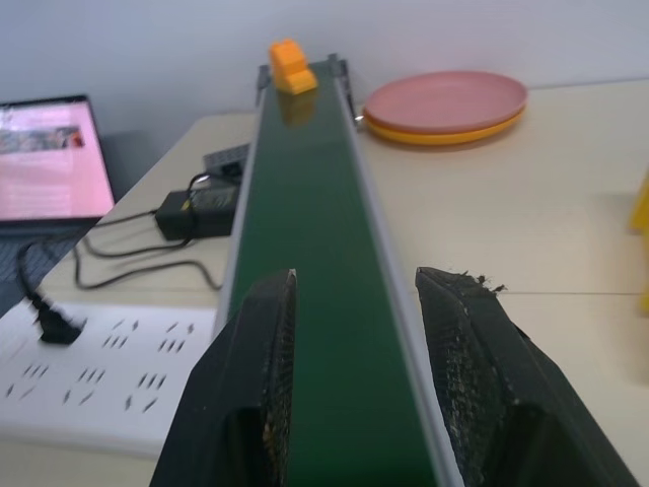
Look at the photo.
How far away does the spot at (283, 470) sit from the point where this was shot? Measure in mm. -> 70 mm
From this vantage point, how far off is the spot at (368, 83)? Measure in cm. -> 61.7 cm
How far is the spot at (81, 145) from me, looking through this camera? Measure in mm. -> 756 mm
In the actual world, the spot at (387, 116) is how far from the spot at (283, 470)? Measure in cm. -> 50.0 cm
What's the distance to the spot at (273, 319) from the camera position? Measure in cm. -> 7.3 cm
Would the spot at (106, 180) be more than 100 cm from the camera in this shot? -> no
